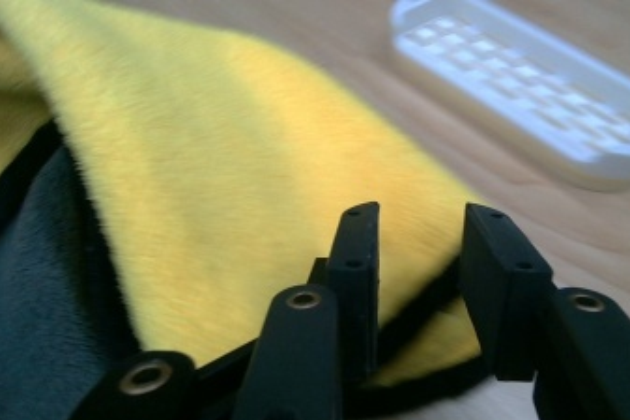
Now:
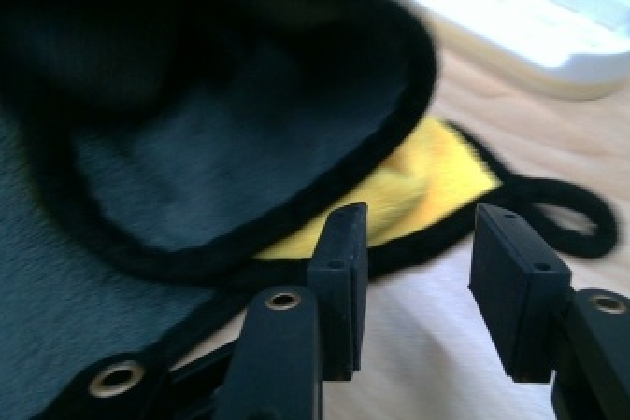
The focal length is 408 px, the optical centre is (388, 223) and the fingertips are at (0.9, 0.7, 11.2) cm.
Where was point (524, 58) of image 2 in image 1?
[554, 150]
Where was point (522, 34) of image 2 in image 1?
[552, 124]
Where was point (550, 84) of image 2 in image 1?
[578, 176]
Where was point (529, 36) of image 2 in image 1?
[559, 126]
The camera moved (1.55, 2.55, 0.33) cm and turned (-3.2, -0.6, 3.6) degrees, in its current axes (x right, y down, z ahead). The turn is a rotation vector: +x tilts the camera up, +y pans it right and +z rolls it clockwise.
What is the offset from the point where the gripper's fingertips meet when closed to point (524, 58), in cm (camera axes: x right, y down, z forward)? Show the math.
Match in image 1: (554, 150)
Lens distortion: small
With the camera's turn undone = (554, 150) rotated by (3.2, 0.6, -3.6) degrees = (555, 115)
Disparity in y = 115 - 58 = 57 px
Pixels from centre = 115 - 223 = -108 px
Depth = (focal length × move down - pixels from centre × move ahead) / disparity = (408 × 2.55 - (-108) × 0.33) / 57 = (1040.4 - (-35.64)) / 57 = 1076.04 / 57 = 18.9 cm
Right of the camera = (x - centre x) × depth / focal length = (524 - 388) × 18.9 / 408 = 6.3 cm
Down from the camera = (y - centre y) × depth / focal length = (58 - 223) × 18.9 / 408 = -7.6 cm
Offset = (right, down, depth) - fingertips = (6.3, -7.6, 18.9) - (0.9, 0.7, 11.2) = (5.4, -8.3, 7.7) cm
Between the fingers? no
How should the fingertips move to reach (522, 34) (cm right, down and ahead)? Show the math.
Match in image 1: (552, 124)
Lens distortion: small
With the camera's turn undone = (552, 124) rotated by (3.2, 0.6, -3.6) degrees = (552, 89)
Disparity in y = 89 - 34 = 55 px
Pixels from centre = 89 - 223 = -134 px
Depth = (focal length × move down - pixels from centre × move ahead) / disparity = (408 × 2.55 - (-134) × 0.33) / 55 = (1040.4 - (-44.22)) / 55 = 1084.62 / 55 = 19.7 cm
Right of the camera = (x - centre x) × depth / focal length = (522 - 388) × 19.7 / 408 = 6.5 cm
Down from the camera = (y - centre y) × depth / focal length = (34 - 223) × 19.7 / 408 = -9.1 cm
Offset = (right, down, depth) - fingertips = (6.5, -9.1, 19.7) - (0.9, 0.7, 11.2) = (5.6, -9.8, 8.5) cm
Between the fingers? no
